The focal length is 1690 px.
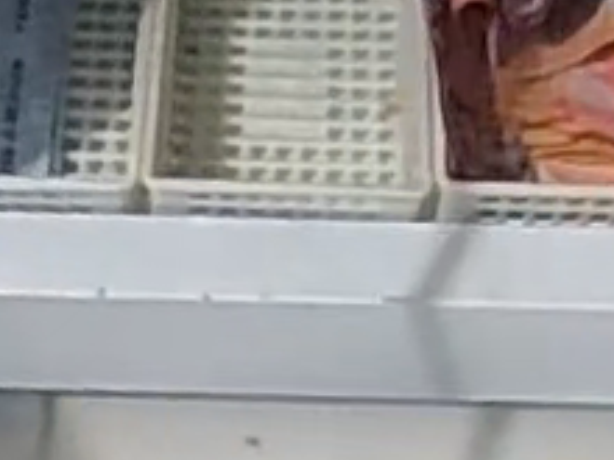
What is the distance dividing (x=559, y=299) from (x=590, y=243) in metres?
0.017

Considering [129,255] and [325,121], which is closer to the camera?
[129,255]

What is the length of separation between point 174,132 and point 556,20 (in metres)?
0.113

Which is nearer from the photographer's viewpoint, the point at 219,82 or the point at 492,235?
the point at 492,235

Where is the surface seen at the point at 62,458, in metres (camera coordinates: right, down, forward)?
(-0.070, 0.066, 0.487)

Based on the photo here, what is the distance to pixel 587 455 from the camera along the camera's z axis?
0.506 m

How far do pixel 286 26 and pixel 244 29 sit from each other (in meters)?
0.013

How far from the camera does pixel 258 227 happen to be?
1.466 feet

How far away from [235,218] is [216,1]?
9.0cm

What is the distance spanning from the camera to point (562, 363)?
17.86 inches

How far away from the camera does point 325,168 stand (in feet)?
1.582

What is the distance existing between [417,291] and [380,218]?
0.025 metres

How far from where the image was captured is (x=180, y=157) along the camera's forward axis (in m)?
0.479

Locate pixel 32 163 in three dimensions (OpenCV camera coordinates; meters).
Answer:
(-0.076, -0.018, 0.466)

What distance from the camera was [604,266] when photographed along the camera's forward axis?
1.443 feet

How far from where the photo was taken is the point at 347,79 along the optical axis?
0.498m

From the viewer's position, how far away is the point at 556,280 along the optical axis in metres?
0.437

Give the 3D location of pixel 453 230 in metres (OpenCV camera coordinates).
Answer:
(0.038, 0.000, 0.443)

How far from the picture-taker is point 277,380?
1.513ft

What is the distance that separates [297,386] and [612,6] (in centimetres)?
13.8

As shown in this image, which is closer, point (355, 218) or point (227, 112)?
point (355, 218)
